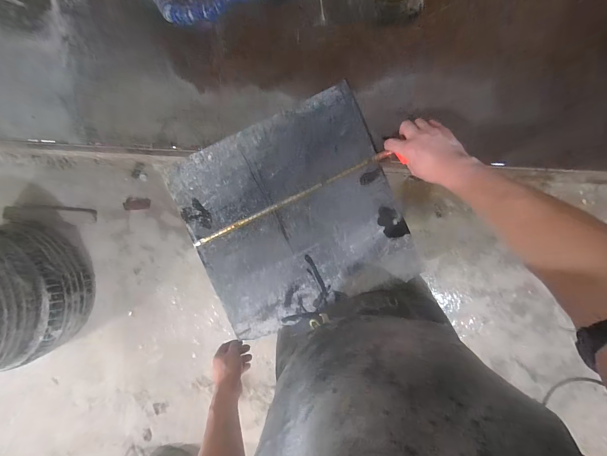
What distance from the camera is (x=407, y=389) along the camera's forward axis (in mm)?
221

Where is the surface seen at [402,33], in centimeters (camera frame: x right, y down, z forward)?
(19.8, -38.6, 55.3)

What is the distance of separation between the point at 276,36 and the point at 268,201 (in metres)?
0.30

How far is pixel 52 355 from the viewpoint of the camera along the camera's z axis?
147.5 cm

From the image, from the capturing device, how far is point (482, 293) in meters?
1.28

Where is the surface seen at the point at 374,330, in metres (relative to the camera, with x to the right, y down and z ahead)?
(0.084, 0.122, 0.329)

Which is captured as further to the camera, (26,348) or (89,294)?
(89,294)

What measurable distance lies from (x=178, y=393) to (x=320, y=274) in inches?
53.17

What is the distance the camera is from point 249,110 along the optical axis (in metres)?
0.56

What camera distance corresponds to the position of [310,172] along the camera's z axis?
55.5cm

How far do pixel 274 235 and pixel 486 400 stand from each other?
427 mm

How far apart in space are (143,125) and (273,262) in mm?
397

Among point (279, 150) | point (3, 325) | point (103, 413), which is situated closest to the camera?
point (279, 150)

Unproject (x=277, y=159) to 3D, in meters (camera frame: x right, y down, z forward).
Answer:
(-0.051, -0.138, 0.556)

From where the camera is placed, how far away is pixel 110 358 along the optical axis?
148.8 cm

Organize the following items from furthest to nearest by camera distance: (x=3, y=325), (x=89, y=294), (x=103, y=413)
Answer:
(x=103, y=413) > (x=89, y=294) > (x=3, y=325)

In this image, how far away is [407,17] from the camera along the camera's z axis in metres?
0.55

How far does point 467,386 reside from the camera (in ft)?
0.73

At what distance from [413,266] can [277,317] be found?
0.30 m

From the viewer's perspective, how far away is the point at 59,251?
1274 mm

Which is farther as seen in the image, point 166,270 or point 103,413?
point 103,413

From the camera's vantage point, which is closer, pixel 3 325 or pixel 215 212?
pixel 215 212

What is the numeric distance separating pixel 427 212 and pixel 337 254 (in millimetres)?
875
